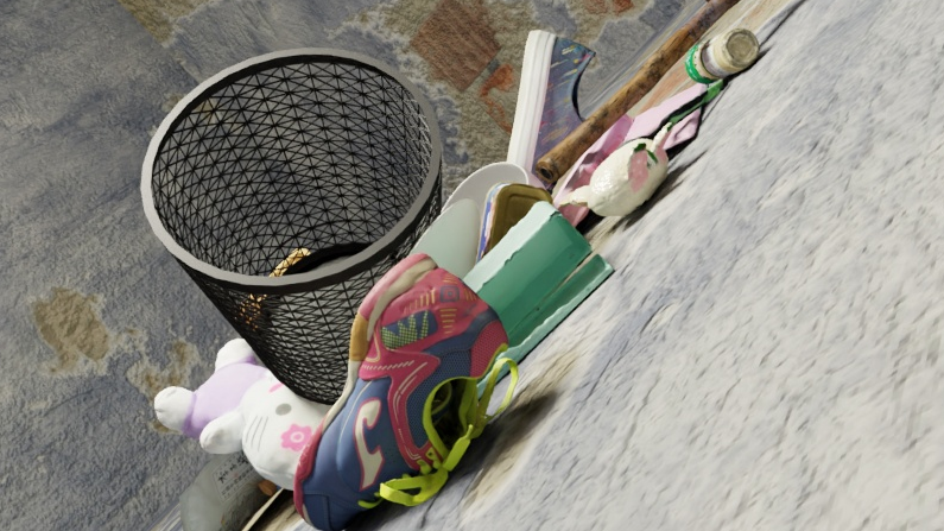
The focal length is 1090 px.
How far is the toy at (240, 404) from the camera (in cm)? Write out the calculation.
Opposite edges: (156, 395), (295, 477)
Real size across the line of sight ≈ 14.8 cm
Size in pixels = √((295 − 156)² + (477 − 395)²) = 161 px
Distance from the camera = focal length × real size ÷ size in pixels = 1090 × 14.8 ÷ 161 = 100.2 cm
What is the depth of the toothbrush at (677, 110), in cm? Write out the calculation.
Opposite edges: (624, 138), (724, 84)
Real size across the line of sight ≈ 9.8 cm
Size in pixels = √((724 − 624)² + (138 − 84)²) = 114 px
Distance from the camera = focal length × real size ÷ size in pixels = 1090 × 9.8 ÷ 114 = 93.7 cm
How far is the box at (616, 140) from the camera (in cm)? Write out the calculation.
Opposite edges: (555, 205), (707, 87)
Real size across the line of sight ≈ 18.4 cm
Size in pixels = √((707 − 555)² + (205 − 87)²) = 192 px
Distance from the camera = focal length × real size ÷ size in pixels = 1090 × 18.4 ÷ 192 = 104.5 cm
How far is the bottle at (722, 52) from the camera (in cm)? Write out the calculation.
Opposite edges: (686, 71), (760, 41)
Real size across the line of sight ≈ 7.5 cm
Size in pixels = √((760 − 686)² + (71 − 41)²) = 80 px
Distance from the camera = focal length × real size ÷ size in pixels = 1090 × 7.5 ÷ 80 = 102.2 cm
